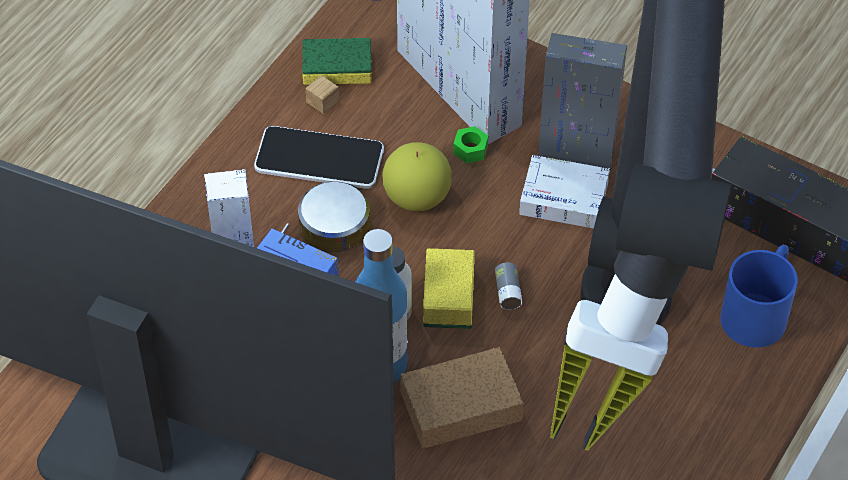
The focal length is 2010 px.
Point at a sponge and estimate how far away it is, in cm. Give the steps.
Pixel: (337, 60)
Edges: (302, 61), (370, 60)
Size in pixels = sqrt((370 - 302)^2 + (61 - 60)^2) = 68 px
Real size ≈ 8.6 cm
Depth = focal length * real size / size in pixels = 2010 * 8.6 / 68 = 254.2 cm
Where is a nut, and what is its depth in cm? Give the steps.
Pixel: (470, 138)
Edges: (470, 127), (470, 162)
Size in pixels = 162 - 127 = 35 px
Real size ≈ 4.5 cm
Depth = focal length * real size / size in pixels = 2010 * 4.5 / 35 = 258.4 cm
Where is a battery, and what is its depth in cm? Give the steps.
Pixel: (508, 286)
Edges: (505, 263), (511, 309)
Size in pixels = sqrt((511 - 505)^2 + (309 - 263)^2) = 46 px
Real size ≈ 5.6 cm
Depth = focal length * real size / size in pixels = 2010 * 5.6 / 46 = 244.7 cm
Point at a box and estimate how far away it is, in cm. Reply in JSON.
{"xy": [581, 100], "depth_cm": 237.1}
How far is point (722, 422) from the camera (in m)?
2.245
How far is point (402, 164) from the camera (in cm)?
237.5
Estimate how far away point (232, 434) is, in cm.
211.9
